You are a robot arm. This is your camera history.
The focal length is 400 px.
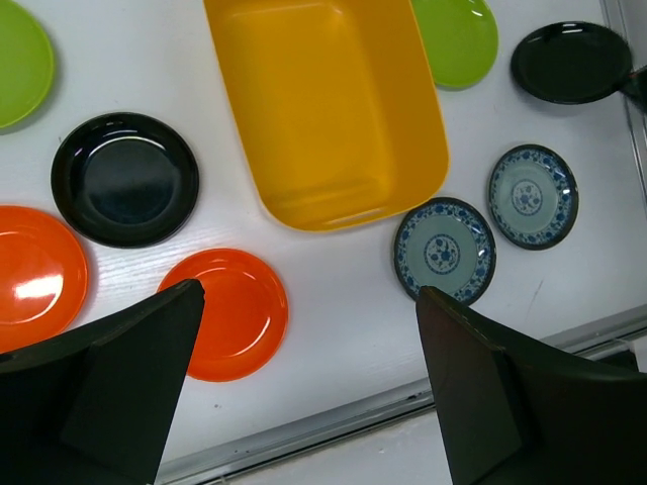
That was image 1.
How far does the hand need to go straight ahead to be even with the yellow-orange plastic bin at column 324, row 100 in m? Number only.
0.380

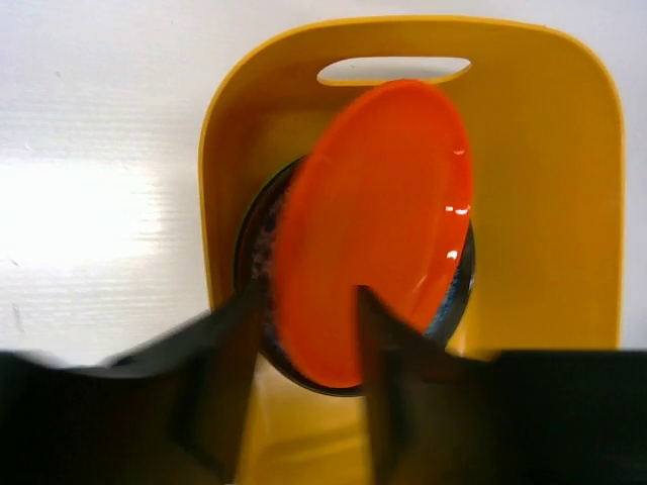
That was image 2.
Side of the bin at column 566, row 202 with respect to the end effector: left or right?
right

